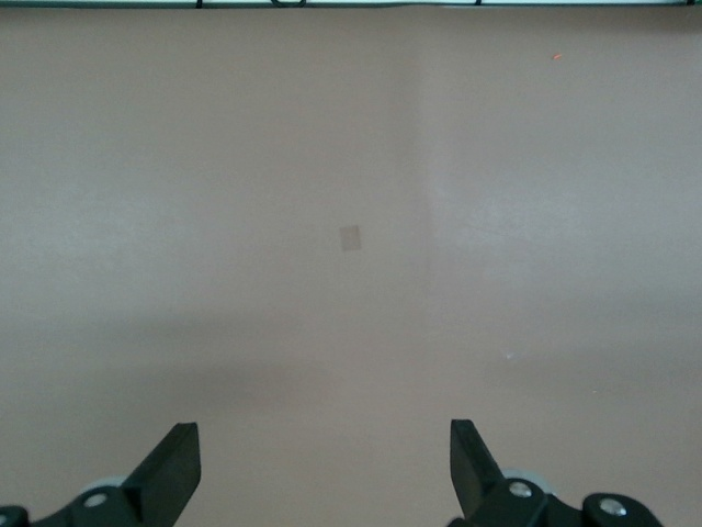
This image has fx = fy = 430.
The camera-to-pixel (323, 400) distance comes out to 52.4cm.
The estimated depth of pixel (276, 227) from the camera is 51.6cm.
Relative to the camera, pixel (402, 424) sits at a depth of 52.8cm.
